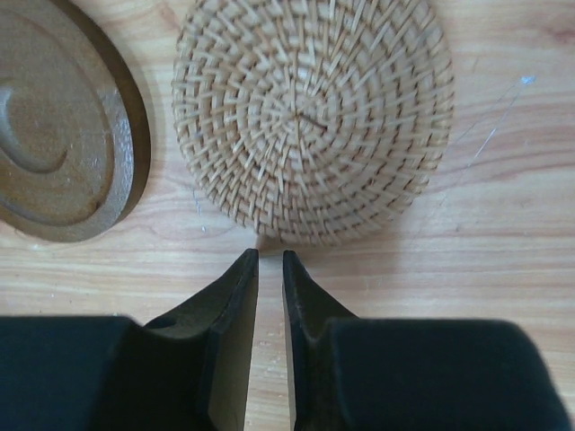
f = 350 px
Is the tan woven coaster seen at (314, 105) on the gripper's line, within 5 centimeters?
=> Nope
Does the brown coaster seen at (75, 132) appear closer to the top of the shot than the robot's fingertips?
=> Yep
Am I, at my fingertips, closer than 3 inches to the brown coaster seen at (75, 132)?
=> Nope
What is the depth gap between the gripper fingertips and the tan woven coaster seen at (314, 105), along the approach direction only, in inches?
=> 1.0 inches
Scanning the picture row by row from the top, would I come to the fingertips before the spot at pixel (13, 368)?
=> Yep
